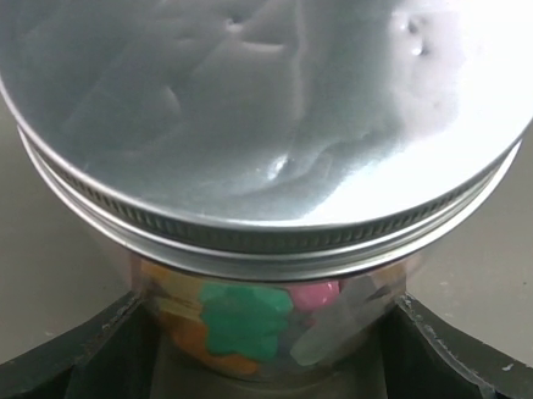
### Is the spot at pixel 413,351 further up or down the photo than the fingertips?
down

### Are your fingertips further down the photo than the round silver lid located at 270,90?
yes

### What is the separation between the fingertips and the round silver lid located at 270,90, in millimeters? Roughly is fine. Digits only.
96

